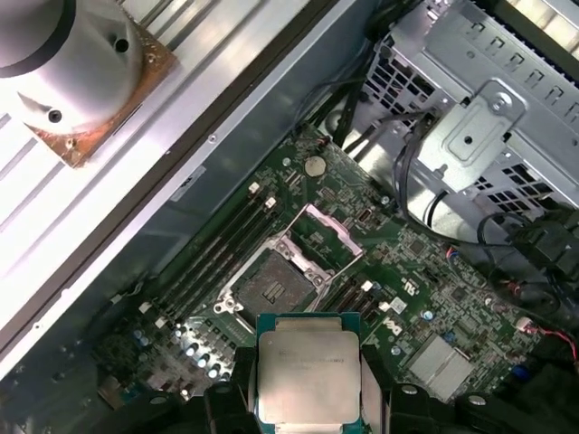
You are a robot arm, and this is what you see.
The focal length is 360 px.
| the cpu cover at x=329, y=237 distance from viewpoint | 13.4 inches |
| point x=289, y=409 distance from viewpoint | 5.8 inches |
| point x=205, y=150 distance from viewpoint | 7.7 inches |
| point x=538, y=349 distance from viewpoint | 12.8 inches |
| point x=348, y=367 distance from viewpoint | 5.9 inches |
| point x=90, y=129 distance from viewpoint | 14.1 inches |
